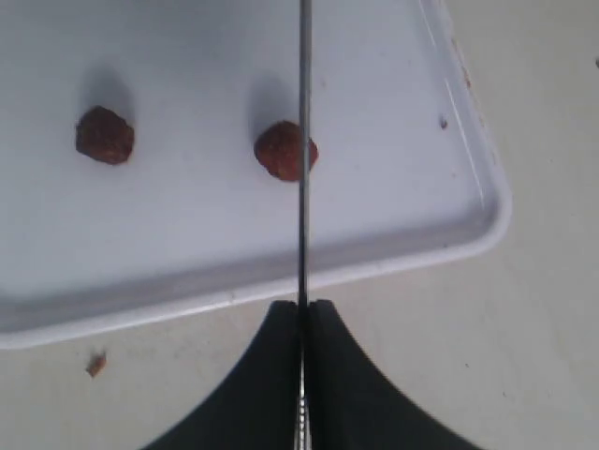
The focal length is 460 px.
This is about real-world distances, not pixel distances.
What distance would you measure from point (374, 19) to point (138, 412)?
0.229 m

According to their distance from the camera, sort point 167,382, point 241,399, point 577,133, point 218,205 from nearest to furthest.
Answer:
point 241,399 → point 167,382 → point 218,205 → point 577,133

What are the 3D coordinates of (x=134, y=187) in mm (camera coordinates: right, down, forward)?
(-76, -9, 215)

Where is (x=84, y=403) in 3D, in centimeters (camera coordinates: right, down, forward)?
(-8.7, 8.0, 19.0)

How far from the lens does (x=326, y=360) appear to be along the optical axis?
86 mm

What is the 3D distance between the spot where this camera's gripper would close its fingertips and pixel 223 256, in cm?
10.0

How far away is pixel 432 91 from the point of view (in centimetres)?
25.2

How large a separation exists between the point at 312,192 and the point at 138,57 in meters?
0.110

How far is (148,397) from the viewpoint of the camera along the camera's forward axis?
7.64 inches

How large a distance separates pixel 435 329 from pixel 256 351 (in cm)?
15.0

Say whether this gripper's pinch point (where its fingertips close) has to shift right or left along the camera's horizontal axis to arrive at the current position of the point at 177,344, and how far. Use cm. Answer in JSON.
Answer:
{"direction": "left", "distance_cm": 5.4}

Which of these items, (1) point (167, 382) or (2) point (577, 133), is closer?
(1) point (167, 382)

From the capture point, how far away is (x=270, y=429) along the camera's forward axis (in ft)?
0.211

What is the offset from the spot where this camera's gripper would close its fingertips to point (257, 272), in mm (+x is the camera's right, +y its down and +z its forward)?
(-20, -4, 91)

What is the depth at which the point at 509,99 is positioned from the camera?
26.0cm

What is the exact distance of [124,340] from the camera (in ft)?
0.653

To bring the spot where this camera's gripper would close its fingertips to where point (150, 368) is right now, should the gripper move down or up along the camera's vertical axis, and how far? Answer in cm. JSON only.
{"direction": "down", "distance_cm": 3.5}

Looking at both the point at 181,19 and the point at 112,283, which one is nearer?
the point at 112,283

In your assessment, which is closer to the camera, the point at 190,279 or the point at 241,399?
the point at 241,399

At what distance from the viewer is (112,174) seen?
0.707 feet

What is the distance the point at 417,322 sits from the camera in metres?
0.217

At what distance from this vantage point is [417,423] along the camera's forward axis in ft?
0.219

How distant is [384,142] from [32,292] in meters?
0.177

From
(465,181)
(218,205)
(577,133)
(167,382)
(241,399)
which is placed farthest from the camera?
(577,133)

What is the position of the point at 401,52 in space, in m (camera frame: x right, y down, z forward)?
(0.057, -0.085, 0.256)

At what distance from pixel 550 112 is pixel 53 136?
0.261m
